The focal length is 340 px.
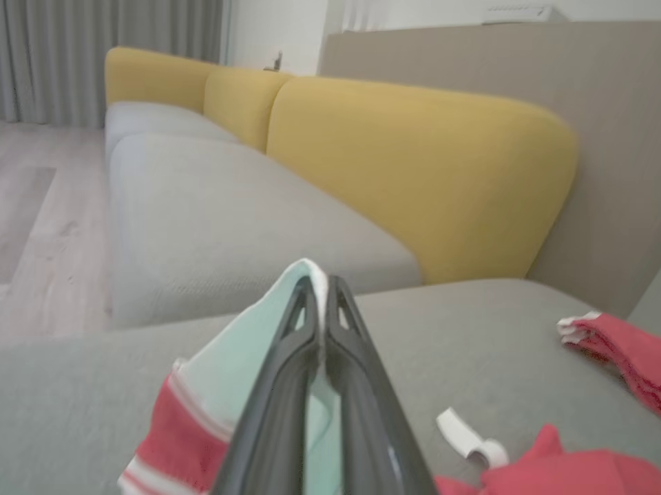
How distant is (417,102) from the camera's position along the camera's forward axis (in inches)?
32.61

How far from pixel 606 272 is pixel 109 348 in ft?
3.02

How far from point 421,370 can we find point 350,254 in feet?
1.08

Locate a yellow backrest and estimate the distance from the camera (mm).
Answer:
(417, 166), 785 mm

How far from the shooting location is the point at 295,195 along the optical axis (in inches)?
33.23

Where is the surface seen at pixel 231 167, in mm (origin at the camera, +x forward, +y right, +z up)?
(974, -287, 232)

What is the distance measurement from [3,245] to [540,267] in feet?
5.14

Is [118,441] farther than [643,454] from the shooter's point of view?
No

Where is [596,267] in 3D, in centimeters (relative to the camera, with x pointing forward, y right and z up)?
(75.0, 59.5, -4.4)

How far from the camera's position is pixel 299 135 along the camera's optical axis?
49.83 inches

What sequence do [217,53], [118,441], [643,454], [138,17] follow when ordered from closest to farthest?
[118,441] → [643,454] → [138,17] → [217,53]

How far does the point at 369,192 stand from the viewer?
0.93m

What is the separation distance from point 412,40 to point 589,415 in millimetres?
1268

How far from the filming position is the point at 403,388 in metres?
0.29

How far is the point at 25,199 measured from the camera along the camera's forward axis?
4.350 ft

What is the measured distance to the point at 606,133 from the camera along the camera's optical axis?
73.3 cm

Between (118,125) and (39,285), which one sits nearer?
(39,285)

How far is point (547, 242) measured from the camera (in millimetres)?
833
